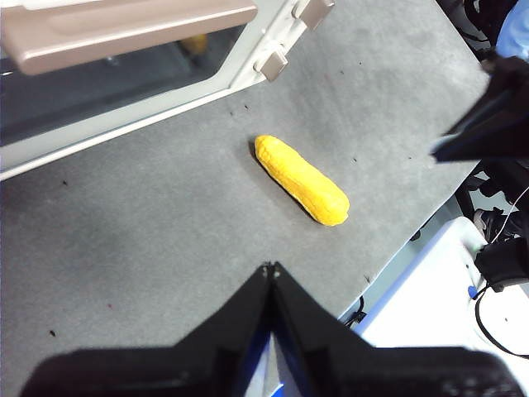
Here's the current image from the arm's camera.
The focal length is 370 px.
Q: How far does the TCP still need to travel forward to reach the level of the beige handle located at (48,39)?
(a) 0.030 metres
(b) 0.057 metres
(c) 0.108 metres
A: (b)
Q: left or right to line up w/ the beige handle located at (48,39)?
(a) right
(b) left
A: (b)
